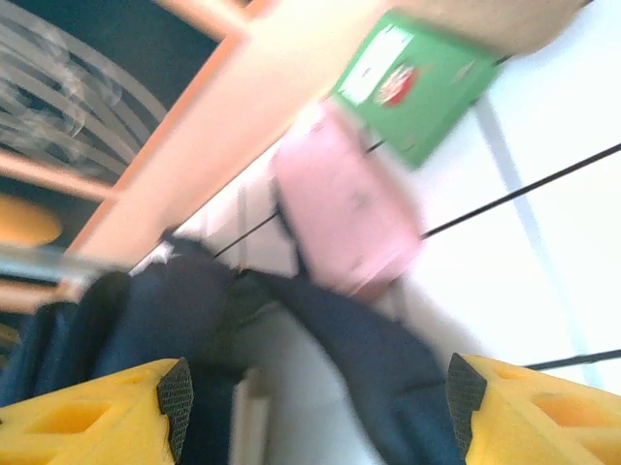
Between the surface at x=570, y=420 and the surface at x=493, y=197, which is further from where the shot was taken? The surface at x=493, y=197.
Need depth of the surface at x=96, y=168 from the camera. 522 millimeters.
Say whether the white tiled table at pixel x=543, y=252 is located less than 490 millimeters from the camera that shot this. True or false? True.
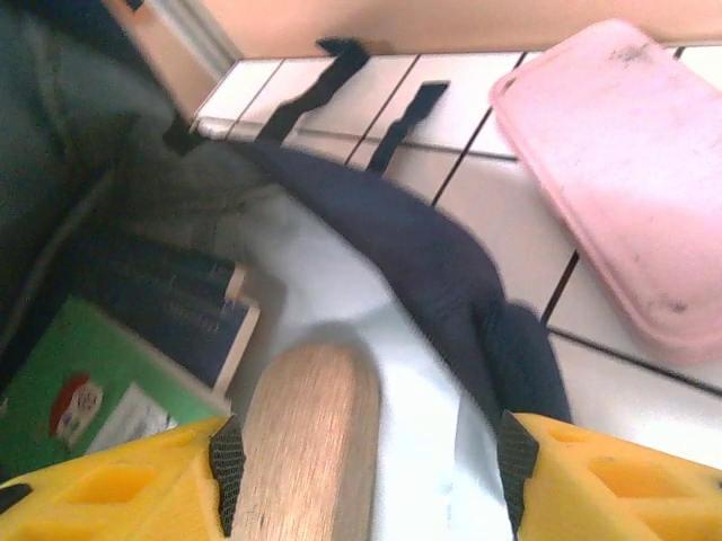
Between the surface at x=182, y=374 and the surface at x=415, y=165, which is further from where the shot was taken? The surface at x=415, y=165.
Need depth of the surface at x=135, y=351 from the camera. 232 millimeters.
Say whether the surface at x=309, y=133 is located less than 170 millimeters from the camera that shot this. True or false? False.
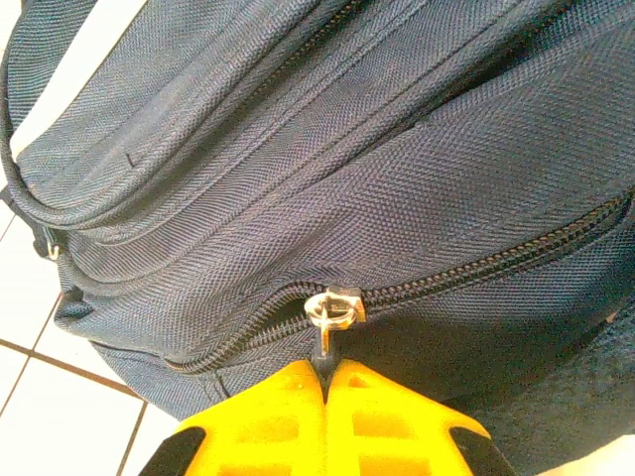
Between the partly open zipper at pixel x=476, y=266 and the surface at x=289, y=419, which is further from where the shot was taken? The partly open zipper at pixel x=476, y=266.
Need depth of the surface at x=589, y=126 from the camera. 81 millimeters.
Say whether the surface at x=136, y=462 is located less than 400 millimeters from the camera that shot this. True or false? True.
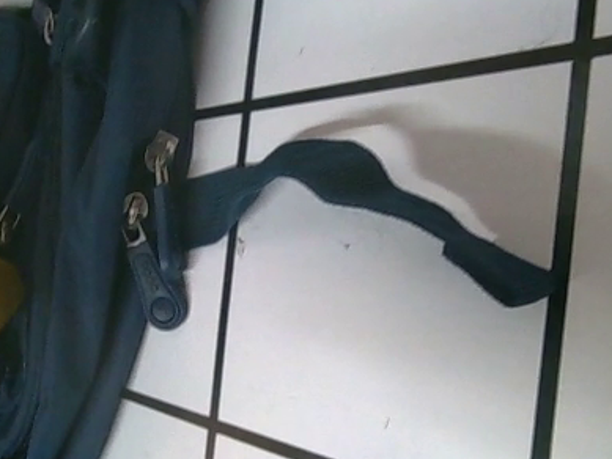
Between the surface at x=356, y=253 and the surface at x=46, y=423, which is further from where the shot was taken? The surface at x=46, y=423.
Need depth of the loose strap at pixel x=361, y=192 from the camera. 161 millimeters.
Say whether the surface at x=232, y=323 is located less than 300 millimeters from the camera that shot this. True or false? True.
